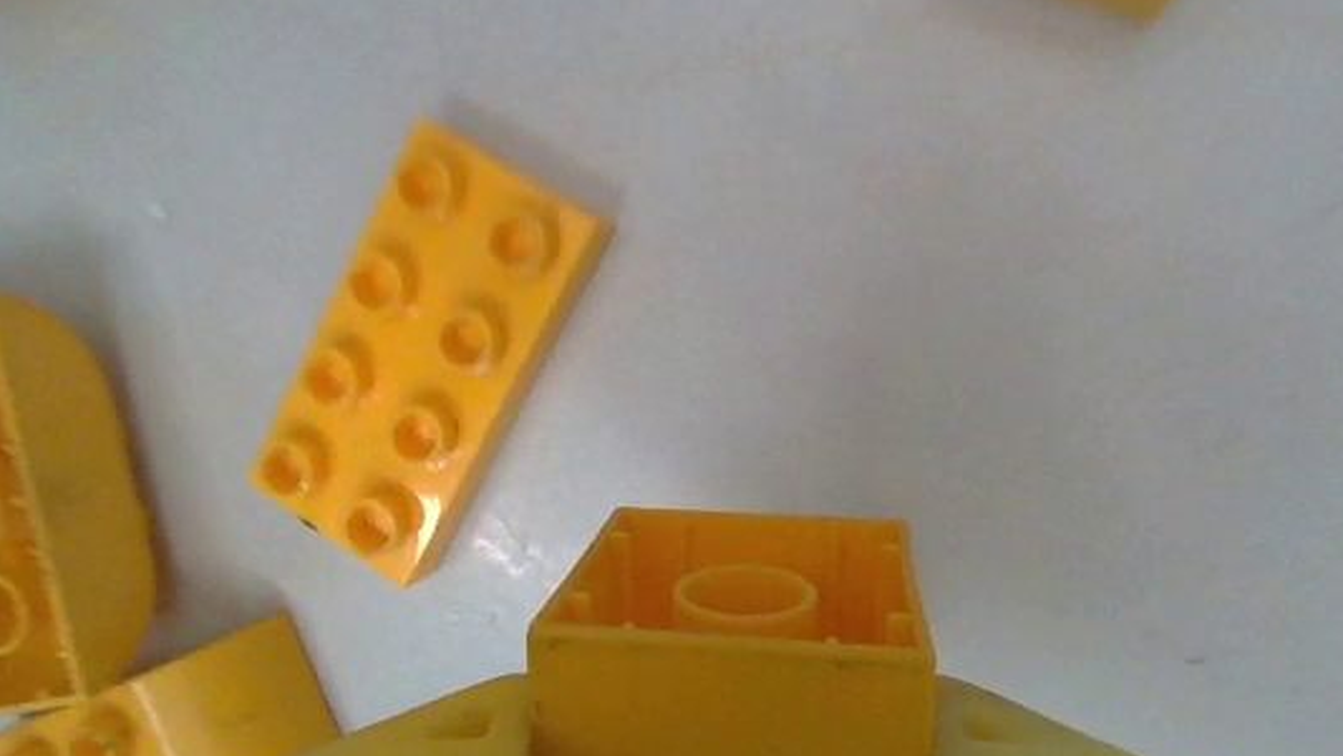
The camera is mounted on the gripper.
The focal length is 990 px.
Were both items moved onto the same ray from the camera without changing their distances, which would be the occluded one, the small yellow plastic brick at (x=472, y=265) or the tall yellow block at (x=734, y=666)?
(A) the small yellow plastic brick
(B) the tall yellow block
A
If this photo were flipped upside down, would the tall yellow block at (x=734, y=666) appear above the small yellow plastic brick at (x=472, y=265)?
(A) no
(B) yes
B
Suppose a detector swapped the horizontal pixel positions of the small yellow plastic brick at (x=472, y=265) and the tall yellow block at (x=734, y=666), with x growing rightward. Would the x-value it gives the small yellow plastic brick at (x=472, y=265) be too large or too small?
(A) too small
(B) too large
B
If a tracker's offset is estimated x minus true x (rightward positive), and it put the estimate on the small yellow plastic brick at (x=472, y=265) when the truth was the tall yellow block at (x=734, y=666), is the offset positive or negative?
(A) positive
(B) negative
B
